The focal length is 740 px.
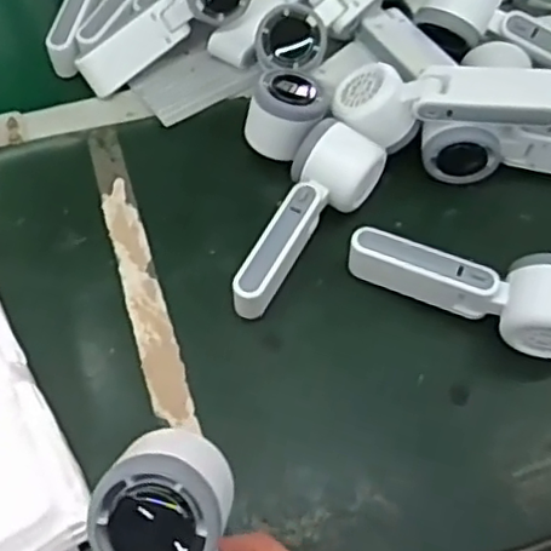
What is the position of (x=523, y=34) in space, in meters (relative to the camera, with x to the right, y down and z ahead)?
(0.198, -0.193, 0.604)

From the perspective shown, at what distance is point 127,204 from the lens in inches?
22.94

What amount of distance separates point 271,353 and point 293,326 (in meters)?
0.03

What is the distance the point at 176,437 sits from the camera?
367mm

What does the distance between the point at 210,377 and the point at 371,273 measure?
0.14 meters

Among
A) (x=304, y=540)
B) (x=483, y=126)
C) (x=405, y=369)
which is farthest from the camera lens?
(x=483, y=126)

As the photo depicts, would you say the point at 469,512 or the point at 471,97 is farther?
the point at 471,97

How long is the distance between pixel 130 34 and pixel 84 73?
0.05 meters

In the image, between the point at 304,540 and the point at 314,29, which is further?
the point at 314,29

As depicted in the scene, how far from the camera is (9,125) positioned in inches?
24.27

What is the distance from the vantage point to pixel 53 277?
0.55 m

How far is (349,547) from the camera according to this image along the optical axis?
0.47m

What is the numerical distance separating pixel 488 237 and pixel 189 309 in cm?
23.2

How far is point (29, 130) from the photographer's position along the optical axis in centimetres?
61.6

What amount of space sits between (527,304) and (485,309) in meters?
0.03

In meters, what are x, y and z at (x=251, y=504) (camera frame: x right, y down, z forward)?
(-0.016, 0.145, 0.476)

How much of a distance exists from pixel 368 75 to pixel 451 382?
0.24 meters

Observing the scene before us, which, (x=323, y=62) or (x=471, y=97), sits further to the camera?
(x=323, y=62)

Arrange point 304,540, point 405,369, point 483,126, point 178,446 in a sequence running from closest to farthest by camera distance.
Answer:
point 178,446, point 304,540, point 405,369, point 483,126

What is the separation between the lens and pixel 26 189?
58.2 centimetres

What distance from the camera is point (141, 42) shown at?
63.0 cm

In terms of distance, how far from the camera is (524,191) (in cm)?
61.1

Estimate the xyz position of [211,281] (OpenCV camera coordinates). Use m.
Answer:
(-0.048, 0.004, 0.554)
